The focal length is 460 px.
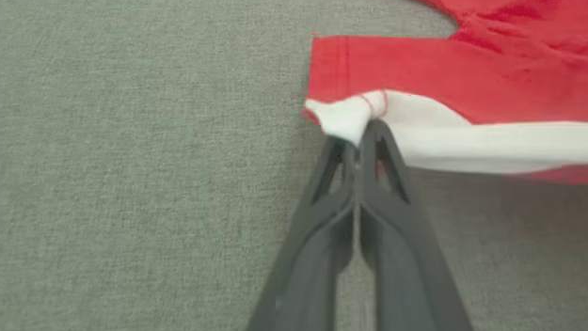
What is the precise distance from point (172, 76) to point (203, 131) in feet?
0.133

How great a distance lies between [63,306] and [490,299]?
16.2cm

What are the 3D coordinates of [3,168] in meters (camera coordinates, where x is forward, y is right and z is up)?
(0.208, -0.124, -0.001)

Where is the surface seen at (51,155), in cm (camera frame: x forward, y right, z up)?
(21.3, -10.6, 0.5)

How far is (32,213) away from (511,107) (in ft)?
0.726

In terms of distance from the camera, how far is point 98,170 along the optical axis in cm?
20.9

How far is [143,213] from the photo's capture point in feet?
0.650

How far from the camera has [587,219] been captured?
0.646 ft

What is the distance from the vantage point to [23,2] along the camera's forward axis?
0.916 ft

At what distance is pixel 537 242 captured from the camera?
19.2 centimetres

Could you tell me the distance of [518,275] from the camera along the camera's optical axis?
0.184m

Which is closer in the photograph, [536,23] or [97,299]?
[97,299]

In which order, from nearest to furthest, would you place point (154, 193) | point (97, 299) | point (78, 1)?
point (97, 299) → point (154, 193) → point (78, 1)

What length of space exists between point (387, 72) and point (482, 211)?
90 millimetres

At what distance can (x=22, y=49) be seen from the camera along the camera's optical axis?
0.252m

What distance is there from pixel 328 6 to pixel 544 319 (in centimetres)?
20.9

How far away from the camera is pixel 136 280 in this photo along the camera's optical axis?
7.24 inches

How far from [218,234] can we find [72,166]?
0.238 ft

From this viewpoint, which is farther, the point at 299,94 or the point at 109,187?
the point at 299,94

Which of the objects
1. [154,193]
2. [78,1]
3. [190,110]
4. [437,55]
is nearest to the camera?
[154,193]

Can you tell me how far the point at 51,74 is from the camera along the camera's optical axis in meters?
0.240

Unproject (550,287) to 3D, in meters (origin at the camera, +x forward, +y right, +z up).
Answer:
(0.182, 0.107, -0.051)

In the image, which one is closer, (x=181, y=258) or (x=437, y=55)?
(x=181, y=258)
